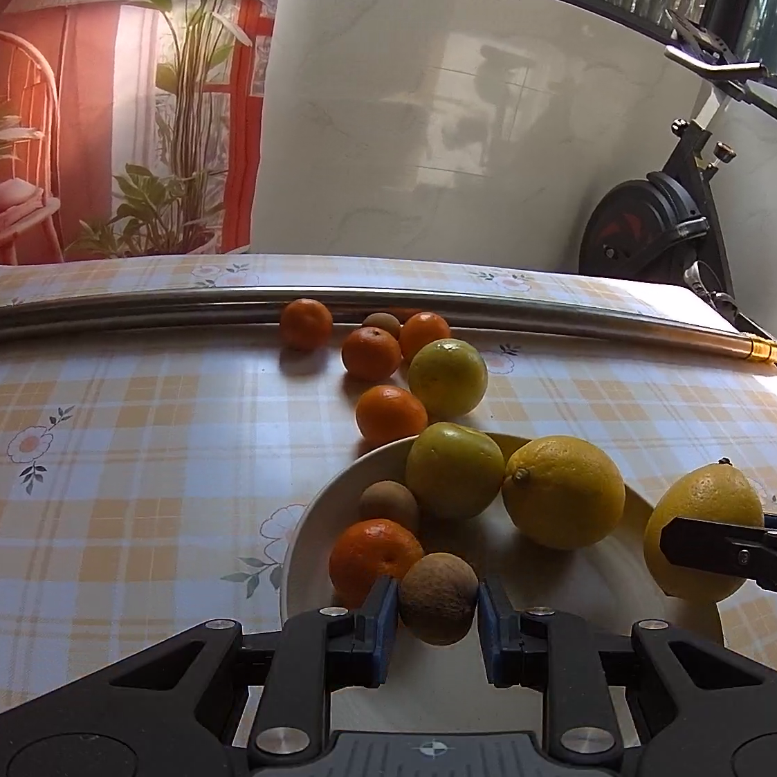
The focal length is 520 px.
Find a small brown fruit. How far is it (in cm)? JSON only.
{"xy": [438, 592], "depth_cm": 13.4}
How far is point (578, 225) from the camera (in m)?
1.490
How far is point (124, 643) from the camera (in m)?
0.174
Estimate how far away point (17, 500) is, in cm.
20.3
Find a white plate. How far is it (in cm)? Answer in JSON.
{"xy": [434, 689], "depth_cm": 19.0}
